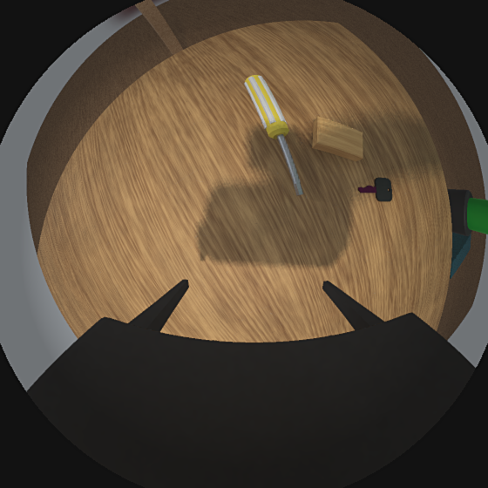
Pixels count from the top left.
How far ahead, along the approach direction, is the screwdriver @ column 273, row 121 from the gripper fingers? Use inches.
0.4 in
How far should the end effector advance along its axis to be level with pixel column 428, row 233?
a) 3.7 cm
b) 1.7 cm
b)
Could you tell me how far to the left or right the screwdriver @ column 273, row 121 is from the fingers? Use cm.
Right 1.3 cm
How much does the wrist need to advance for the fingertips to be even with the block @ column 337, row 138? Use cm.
1.1 cm
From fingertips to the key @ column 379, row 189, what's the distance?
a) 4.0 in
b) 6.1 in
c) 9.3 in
b)
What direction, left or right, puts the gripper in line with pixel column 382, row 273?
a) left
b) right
b)
